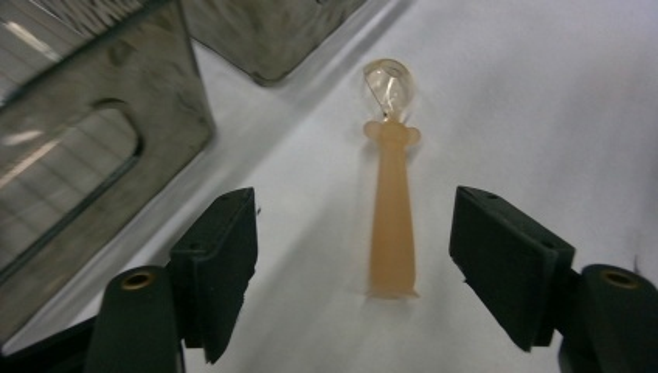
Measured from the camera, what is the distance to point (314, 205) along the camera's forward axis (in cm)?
15.3

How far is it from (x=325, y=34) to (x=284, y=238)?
0.12 metres

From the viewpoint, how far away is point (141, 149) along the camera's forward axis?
0.388ft

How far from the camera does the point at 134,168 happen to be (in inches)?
4.74

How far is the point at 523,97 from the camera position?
0.20 metres

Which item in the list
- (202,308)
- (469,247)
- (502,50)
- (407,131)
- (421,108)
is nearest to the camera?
(202,308)

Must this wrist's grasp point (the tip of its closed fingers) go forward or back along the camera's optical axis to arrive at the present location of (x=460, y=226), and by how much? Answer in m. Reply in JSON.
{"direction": "back", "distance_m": 0.021}

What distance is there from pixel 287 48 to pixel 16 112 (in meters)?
0.11

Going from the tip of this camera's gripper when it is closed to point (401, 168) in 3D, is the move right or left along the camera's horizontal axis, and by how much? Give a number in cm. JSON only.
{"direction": "right", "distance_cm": 2.3}

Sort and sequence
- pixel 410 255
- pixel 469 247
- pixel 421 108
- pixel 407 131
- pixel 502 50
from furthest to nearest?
pixel 502 50 > pixel 421 108 > pixel 407 131 > pixel 410 255 > pixel 469 247

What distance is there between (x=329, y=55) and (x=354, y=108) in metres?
0.04

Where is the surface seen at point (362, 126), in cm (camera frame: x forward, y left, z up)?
(17.4, -1.7, 3.1)

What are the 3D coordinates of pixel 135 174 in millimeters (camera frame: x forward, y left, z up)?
(123, 71, 4)

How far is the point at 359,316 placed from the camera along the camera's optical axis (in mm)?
136

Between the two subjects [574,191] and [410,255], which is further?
[574,191]

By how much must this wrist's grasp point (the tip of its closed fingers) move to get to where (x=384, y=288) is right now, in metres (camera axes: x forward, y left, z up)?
(0.014, -0.011, -0.031)

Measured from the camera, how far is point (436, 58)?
0.658ft

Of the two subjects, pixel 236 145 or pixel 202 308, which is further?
pixel 236 145

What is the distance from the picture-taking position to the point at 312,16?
0.537 feet

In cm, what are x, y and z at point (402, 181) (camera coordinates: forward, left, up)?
(14.8, -3.2, 0.3)

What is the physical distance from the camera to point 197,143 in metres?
0.15

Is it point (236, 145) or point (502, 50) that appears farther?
point (502, 50)

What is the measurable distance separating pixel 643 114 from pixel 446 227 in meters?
0.16

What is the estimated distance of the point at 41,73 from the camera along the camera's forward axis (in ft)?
0.25

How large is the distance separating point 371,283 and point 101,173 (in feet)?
0.41

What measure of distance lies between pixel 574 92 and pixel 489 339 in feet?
0.53

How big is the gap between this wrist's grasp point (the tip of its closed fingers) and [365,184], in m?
0.05
